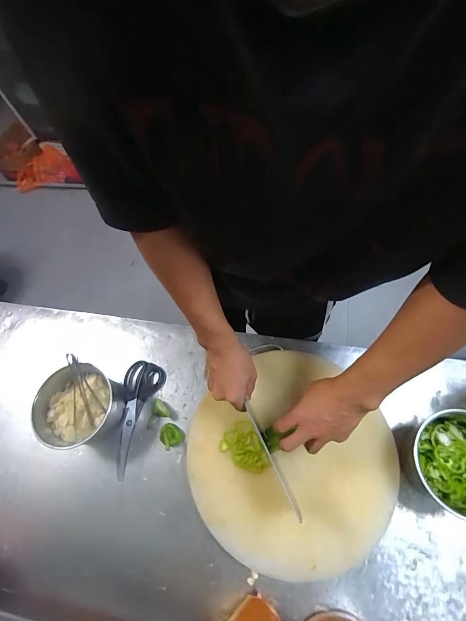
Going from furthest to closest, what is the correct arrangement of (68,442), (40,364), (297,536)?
(40,364), (68,442), (297,536)

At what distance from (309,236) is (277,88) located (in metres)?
0.153

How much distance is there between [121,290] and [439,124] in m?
2.305

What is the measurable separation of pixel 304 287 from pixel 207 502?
0.406 m

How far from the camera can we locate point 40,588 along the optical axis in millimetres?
510

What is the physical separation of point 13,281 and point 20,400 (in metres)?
1.250

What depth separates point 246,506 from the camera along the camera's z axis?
532mm

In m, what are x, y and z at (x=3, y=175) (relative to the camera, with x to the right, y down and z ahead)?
(-1.582, -0.935, 2.133)

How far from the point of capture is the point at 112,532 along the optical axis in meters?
0.555

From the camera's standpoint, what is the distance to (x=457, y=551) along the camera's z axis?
50.7 cm

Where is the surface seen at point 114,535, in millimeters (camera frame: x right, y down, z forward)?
(-213, 403, 553)

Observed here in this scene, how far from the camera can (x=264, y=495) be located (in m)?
0.534

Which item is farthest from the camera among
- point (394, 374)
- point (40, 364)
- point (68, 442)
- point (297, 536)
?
point (40, 364)

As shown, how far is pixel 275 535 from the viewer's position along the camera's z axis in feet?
1.686

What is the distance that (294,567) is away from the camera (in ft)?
1.627

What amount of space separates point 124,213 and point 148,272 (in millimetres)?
2224

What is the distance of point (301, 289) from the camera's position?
453 mm

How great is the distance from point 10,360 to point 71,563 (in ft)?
1.425

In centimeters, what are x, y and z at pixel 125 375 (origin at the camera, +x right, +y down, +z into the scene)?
(-23.5, 14.2, 67.8)

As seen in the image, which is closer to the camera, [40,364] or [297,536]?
[297,536]

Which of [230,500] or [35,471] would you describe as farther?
[35,471]

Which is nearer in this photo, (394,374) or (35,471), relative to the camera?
(394,374)

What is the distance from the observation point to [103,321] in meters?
0.745
